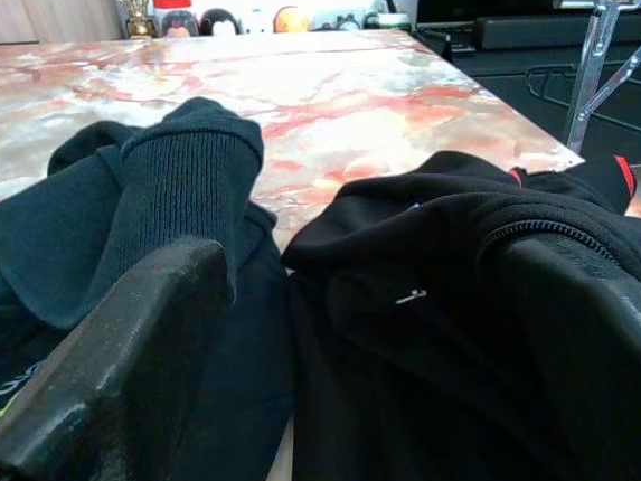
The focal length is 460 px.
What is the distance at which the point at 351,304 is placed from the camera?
0.602 feet

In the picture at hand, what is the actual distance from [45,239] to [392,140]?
30.0 centimetres

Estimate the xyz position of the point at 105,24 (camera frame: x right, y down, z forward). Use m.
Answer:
(-0.516, -0.521, 1.099)

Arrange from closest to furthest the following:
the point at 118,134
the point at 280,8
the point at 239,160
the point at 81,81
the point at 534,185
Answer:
the point at 239,160 → the point at 118,134 → the point at 534,185 → the point at 81,81 → the point at 280,8

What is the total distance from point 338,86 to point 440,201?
443 millimetres

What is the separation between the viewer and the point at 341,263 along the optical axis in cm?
18.8

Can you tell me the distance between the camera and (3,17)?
0.75m

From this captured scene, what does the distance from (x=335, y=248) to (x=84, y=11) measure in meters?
1.04

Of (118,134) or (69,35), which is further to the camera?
(69,35)

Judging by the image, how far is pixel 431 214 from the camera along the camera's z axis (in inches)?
5.29

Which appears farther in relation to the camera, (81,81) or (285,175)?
(81,81)

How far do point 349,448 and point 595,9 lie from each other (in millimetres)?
626

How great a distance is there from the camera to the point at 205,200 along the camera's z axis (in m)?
0.14

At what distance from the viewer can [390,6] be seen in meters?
1.33

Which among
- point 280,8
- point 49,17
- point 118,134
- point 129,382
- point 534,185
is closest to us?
point 129,382

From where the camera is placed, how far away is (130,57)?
2.193ft

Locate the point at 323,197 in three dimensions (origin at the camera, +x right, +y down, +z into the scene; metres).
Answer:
(0.003, -0.030, 0.323)

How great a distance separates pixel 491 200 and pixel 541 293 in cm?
3.4

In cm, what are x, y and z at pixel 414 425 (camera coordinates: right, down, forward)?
(3.2, 6.3, 15.5)

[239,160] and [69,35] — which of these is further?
[69,35]

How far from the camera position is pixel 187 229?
133 mm

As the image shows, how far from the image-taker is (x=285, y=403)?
0.571 feet

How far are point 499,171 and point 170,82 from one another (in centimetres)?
45.6
